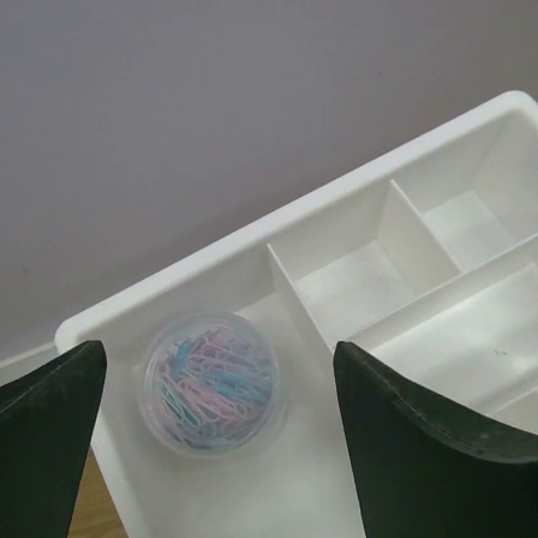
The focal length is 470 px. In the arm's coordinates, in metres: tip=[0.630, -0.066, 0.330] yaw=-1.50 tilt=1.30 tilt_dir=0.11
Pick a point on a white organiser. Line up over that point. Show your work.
White organiser: pixel (524, 132)
Going straight down, the gripper lands at: (243, 394)
Error right in the picture ≈ 0.132 m
Error up in the picture ≈ 0.106 m
Picture right, in the arm's axes = (cos(yaw), sin(yaw)) = (cos(-1.50), sin(-1.50)) = (0.071, -0.997)
Picture up, in the arm's axes = (-sin(yaw), cos(yaw)) = (0.997, 0.071)
Move = error right · picture right + error up · picture up = 0.132 · (0.071, -0.997) + 0.106 · (0.997, 0.071) = (0.115, -0.124) m
New position = tip + move = (0.630, -0.066) + (0.115, -0.124) = (0.745, -0.190) m
Distance to move = √(0.115² + (-0.124)²) = 0.169 m
Lined up already (within 0.02 m)? 0.169 ≥ 0.02, so no
